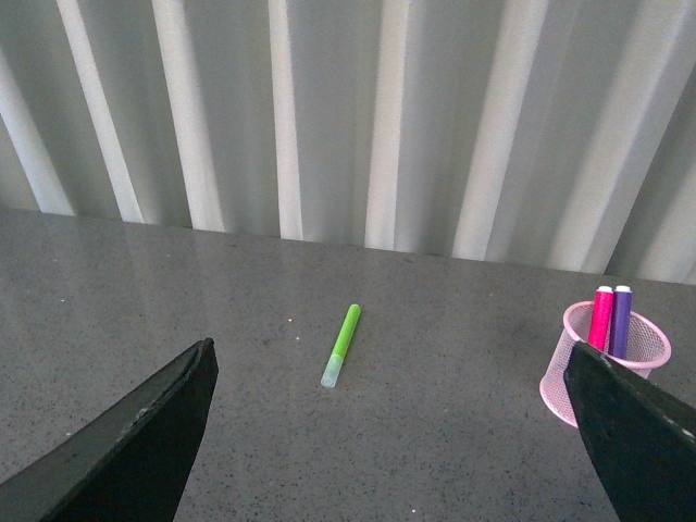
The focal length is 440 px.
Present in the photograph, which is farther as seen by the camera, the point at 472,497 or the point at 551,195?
the point at 551,195

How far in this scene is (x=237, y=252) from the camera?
2.240 feet

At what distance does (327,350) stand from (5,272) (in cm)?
48.5

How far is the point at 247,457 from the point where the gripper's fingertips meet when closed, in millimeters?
328

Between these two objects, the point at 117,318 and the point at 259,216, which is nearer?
the point at 117,318

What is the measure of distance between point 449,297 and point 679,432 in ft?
1.765

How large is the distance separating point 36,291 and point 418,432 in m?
0.526

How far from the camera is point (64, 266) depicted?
24.82 inches

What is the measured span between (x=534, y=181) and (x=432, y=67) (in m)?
0.230

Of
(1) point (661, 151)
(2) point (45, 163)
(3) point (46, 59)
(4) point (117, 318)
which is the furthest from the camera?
(2) point (45, 163)

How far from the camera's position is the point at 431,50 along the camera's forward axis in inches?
21.35

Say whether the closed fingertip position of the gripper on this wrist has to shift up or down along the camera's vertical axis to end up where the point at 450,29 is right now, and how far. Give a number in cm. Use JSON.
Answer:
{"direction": "up", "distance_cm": 31.9}

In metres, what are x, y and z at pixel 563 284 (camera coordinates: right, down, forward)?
(0.322, 0.026, 0.645)

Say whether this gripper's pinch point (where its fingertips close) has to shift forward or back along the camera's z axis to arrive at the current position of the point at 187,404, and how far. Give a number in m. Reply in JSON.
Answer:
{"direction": "back", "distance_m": 0.018}

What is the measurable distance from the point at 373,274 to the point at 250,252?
0.198 metres

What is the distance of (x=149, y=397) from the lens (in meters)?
0.076

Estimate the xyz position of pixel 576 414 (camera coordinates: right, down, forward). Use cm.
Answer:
(5.1, 3.3, 9.6)

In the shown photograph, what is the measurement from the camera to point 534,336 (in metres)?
0.537

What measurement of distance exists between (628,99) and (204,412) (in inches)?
25.06

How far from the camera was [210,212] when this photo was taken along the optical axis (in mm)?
723

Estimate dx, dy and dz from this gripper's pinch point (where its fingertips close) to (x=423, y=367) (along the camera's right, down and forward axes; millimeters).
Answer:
(75, 90, 382)

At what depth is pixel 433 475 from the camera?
37.1cm

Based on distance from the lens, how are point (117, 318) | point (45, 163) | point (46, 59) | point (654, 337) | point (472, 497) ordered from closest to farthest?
point (472, 497), point (654, 337), point (117, 318), point (46, 59), point (45, 163)

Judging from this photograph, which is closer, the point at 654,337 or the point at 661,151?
the point at 654,337

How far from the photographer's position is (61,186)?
0.738m

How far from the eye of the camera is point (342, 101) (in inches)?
24.37

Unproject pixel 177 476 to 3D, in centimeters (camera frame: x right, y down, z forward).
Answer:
(-3.3, 4.0, 8.3)
